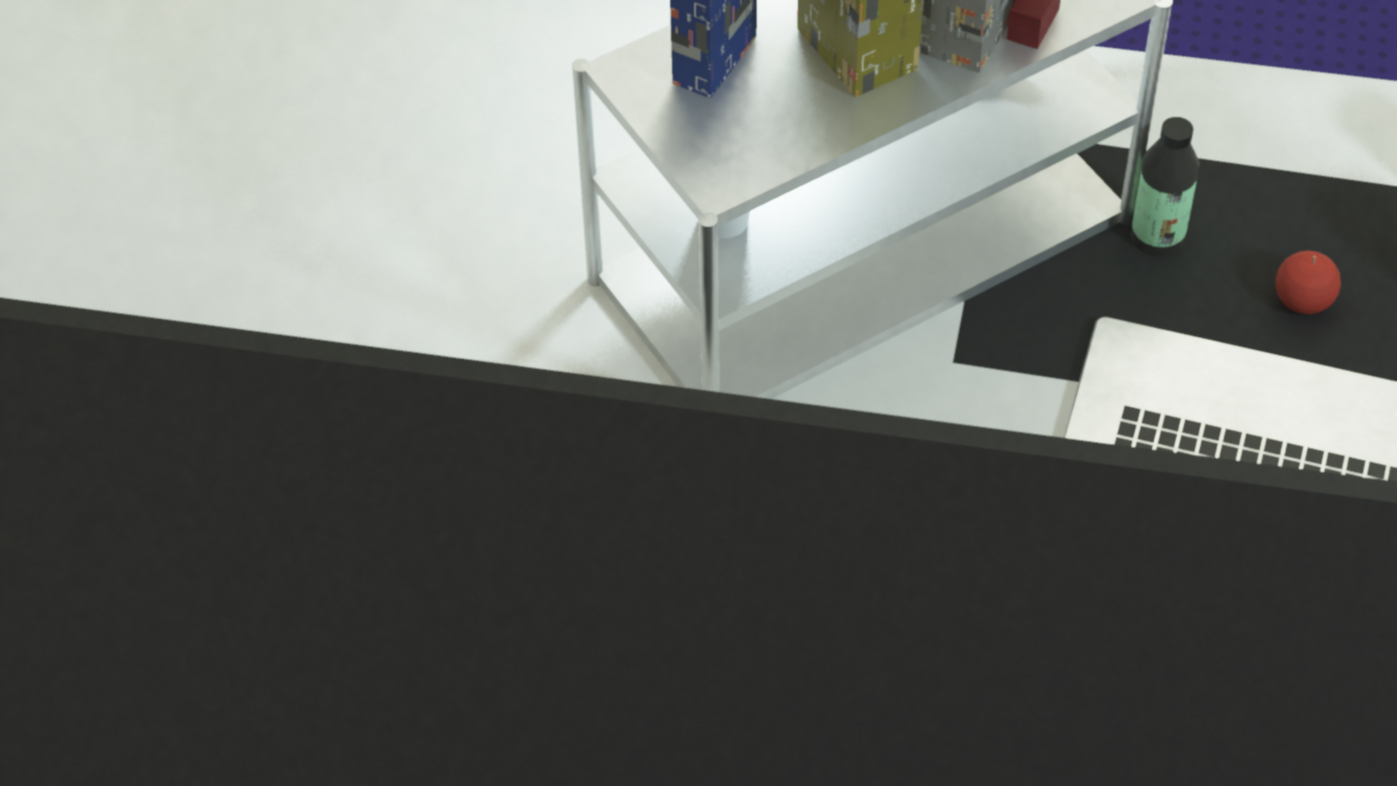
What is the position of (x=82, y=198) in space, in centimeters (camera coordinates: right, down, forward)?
(-61.6, -19.4, 276.9)

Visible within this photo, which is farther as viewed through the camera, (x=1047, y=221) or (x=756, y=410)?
(x=1047, y=221)

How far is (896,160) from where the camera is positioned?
257.3 centimetres

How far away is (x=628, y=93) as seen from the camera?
2.434 m

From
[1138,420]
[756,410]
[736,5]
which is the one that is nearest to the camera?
[756,410]

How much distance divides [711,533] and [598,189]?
0.422 meters

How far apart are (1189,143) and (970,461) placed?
587 millimetres

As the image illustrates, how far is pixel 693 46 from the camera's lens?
7.832ft

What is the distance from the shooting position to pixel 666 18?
9.546ft

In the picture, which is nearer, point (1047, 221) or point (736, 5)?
point (736, 5)

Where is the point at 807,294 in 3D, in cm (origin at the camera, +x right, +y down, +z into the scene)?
(10.5, -9.4, 266.1)

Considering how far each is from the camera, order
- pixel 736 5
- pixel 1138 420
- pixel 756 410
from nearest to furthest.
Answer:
1. pixel 756 410
2. pixel 736 5
3. pixel 1138 420

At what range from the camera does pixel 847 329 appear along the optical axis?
8.643 feet

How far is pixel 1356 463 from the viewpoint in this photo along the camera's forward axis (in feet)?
8.322

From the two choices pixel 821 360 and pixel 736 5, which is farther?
pixel 821 360

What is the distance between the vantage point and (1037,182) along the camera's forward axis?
9.001 feet

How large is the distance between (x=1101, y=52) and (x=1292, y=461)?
0.548 metres

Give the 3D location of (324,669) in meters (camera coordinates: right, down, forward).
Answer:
(-0.350, 0.259, 2.590)

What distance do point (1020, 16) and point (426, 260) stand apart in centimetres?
64.8

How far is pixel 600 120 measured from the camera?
2824mm

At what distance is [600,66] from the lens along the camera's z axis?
245.4cm

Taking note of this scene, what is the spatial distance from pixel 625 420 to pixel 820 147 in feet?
1.153

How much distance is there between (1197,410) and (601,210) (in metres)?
0.620
